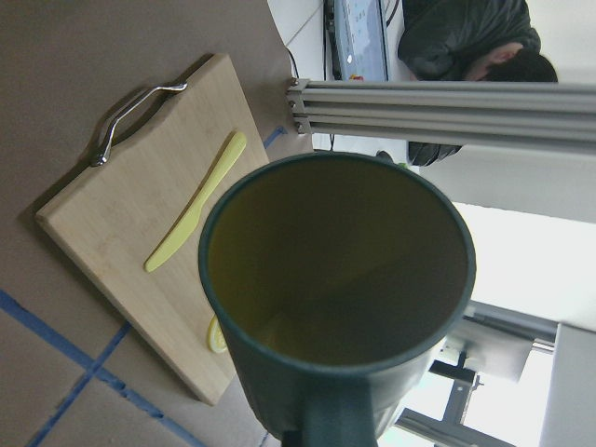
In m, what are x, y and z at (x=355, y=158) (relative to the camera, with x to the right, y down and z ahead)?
(0.019, -0.022, 0.145)

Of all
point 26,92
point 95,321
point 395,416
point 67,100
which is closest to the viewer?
point 395,416

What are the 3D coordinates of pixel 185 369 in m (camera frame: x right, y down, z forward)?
(-0.141, 0.179, 0.541)

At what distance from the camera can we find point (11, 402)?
368 millimetres

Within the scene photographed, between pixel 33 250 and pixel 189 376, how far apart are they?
11.11 inches

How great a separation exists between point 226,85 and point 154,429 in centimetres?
43.3

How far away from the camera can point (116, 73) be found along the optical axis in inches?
14.26

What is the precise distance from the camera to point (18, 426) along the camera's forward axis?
380 millimetres

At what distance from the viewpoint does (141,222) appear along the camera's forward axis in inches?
16.22

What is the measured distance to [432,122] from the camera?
0.519 metres

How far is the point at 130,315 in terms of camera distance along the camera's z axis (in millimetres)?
438

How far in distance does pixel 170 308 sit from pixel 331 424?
417mm

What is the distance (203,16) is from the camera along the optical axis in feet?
1.399

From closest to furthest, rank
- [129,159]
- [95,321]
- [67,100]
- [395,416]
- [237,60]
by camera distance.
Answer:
[395,416] < [67,100] < [129,159] < [95,321] < [237,60]

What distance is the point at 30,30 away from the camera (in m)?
0.297

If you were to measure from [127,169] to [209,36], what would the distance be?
6.49 inches

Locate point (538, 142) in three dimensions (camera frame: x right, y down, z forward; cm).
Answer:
(25.9, -9.0, 46.6)

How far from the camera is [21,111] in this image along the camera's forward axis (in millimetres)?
307

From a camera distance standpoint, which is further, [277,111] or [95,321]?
[277,111]

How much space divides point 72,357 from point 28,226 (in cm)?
14.3

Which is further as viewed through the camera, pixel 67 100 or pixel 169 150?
pixel 169 150

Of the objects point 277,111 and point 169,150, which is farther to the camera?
point 277,111

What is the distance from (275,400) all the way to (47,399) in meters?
0.374
